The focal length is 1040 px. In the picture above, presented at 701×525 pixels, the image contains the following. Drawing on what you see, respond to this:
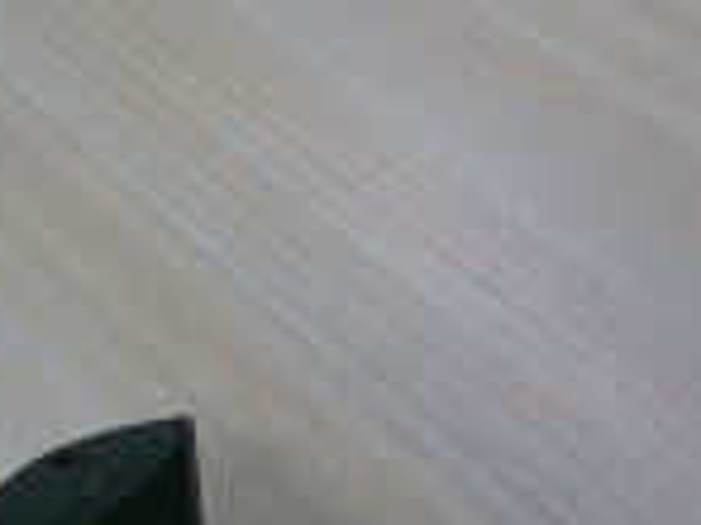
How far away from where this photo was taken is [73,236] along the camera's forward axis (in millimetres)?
133

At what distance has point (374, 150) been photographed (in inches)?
5.18

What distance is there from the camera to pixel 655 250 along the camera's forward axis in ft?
0.380

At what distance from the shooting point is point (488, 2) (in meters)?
0.141

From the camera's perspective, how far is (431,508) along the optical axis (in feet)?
0.345

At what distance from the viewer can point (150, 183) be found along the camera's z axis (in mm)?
135

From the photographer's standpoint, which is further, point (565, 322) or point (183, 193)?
point (183, 193)

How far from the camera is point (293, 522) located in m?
0.108

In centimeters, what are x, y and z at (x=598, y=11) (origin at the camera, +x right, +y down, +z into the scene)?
(3.3, -3.3, 13.7)

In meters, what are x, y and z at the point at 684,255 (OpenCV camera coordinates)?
(0.038, -0.001, 0.115)

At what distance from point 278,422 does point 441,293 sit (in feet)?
0.075

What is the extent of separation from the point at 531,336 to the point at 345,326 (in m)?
0.021

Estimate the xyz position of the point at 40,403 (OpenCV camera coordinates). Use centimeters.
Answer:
(-3.3, 1.6, 12.1)

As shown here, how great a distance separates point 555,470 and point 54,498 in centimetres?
5.0

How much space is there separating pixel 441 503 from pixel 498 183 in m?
0.041

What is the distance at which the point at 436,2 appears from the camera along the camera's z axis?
0.143m

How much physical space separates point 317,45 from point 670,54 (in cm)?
4.6

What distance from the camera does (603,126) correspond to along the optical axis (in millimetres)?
127

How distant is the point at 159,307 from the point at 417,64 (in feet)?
0.146
